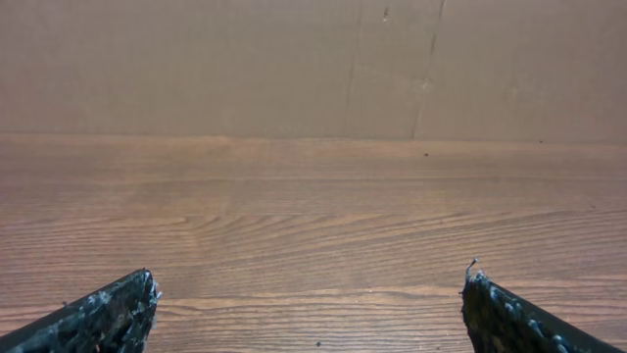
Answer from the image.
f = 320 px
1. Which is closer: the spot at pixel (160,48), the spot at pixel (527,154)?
The spot at pixel (160,48).
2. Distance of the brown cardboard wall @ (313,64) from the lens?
56.7 cm.
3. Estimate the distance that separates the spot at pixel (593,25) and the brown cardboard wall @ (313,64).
53.8 cm.
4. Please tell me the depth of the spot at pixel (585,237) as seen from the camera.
40.7 cm.
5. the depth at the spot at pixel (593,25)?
59.9 cm.
